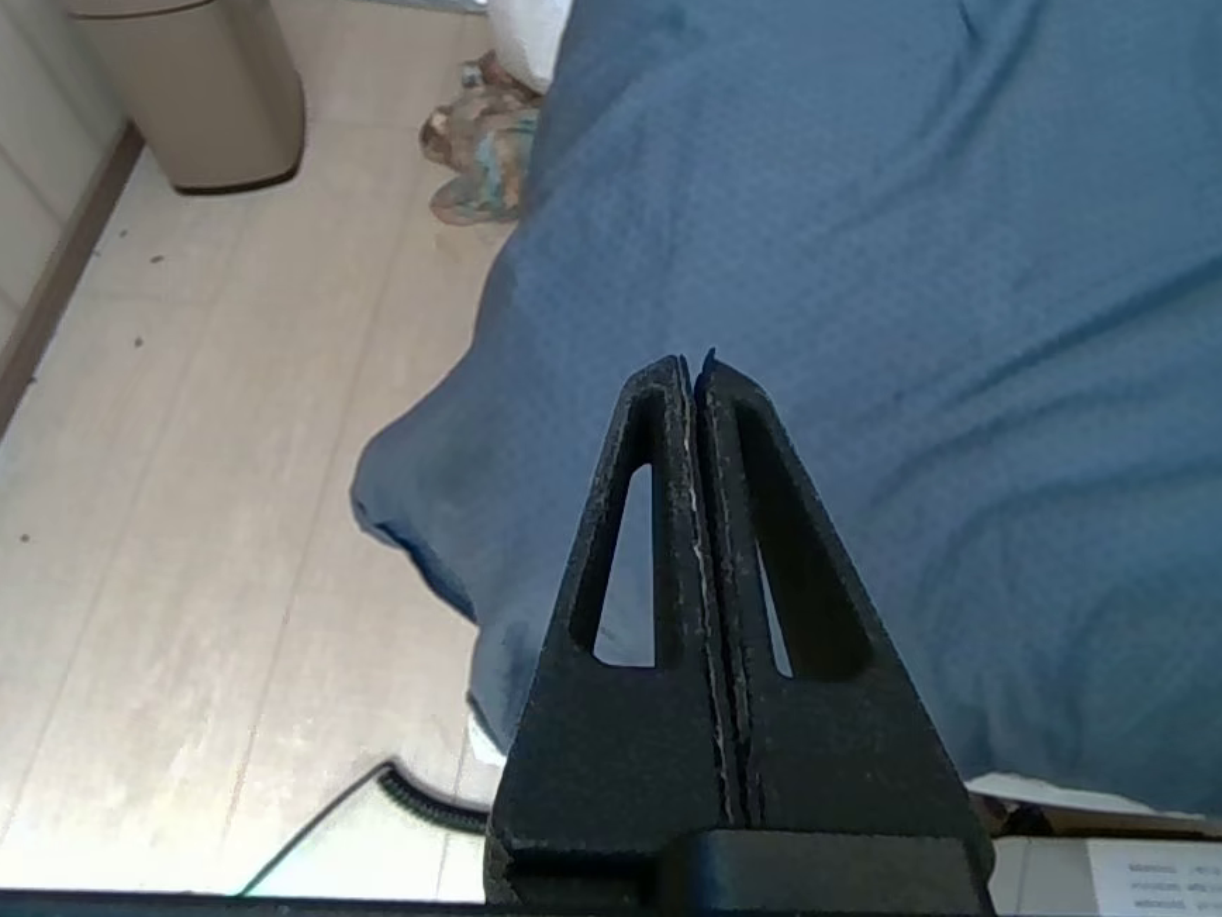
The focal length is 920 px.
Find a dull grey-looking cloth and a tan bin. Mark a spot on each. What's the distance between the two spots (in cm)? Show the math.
Dull grey-looking cloth: pixel (1011, 161), depth ≈ 41.2 cm
Tan bin: pixel (186, 34), depth ≈ 110.6 cm
Difference in the image plane ≈ 78.0 cm
Depth difference = 110.6 - 41.2 = 69.4 cm
Total distance = sqrt(difference in the image plane^2 + depth difference^2) = sqrt(78.0^2 + 69.4^2) = 104.4 cm
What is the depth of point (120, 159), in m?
1.351
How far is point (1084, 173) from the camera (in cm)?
40.9
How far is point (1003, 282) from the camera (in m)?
0.383
